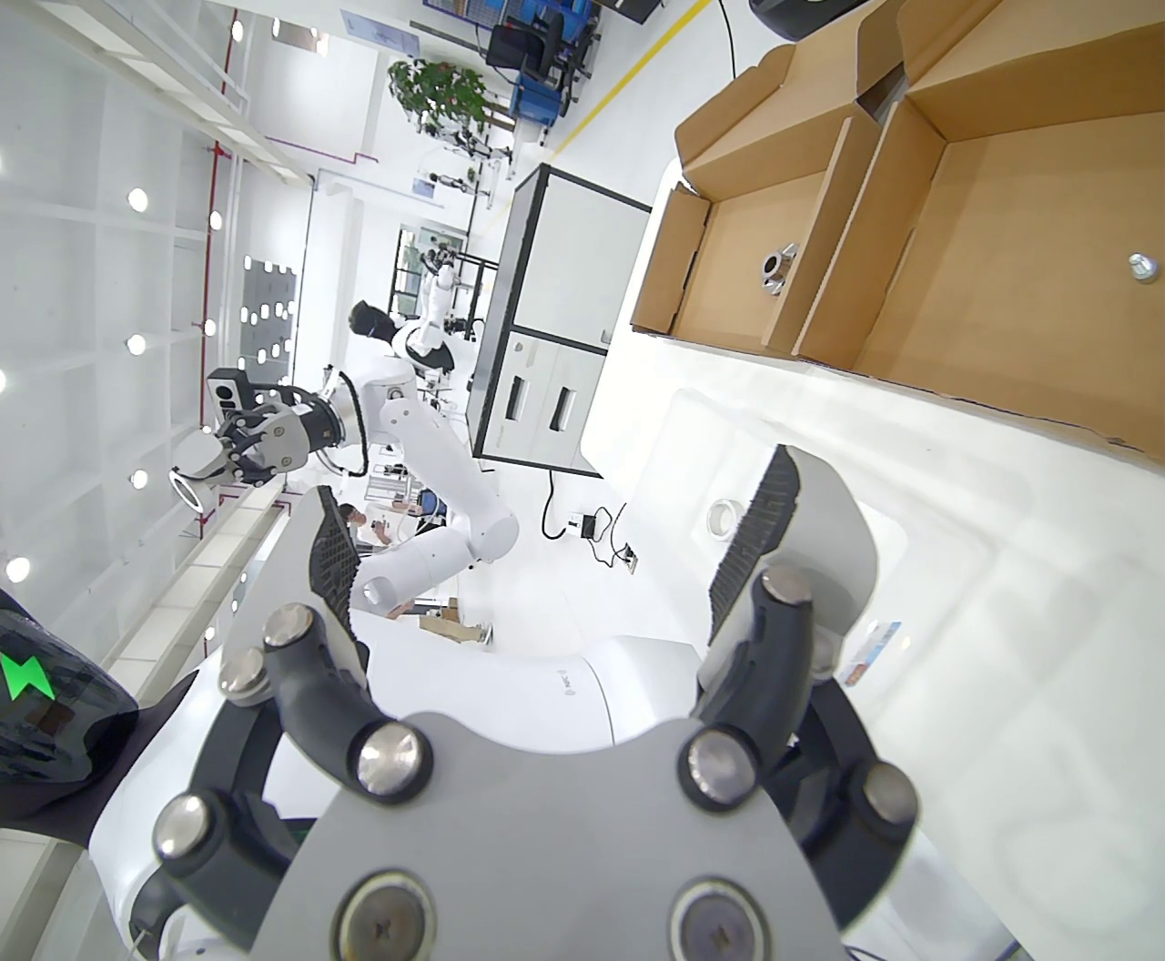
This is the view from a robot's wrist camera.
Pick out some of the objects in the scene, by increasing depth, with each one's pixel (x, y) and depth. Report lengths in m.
- silver metal bolt: [713, 920], 0.042 m
- silver metal bolt: [719, 765], 0.054 m
- silver metal bolt: [390, 758], 0.056 m
- silver metal bolt: [185, 822], 0.056 m
- silver metal bolt: [239, 676], 0.070 m
- silver metal bolt: [785, 583], 0.073 m
- silver metal bolt: [288, 622], 0.074 m
- brown cardboard box: [782, 155], 0.464 m
- silver metal fitting: [776, 266], 0.469 m
- gray metal cabinet: [571, 246], 1.033 m
- green potted plant: [433, 95], 3.892 m

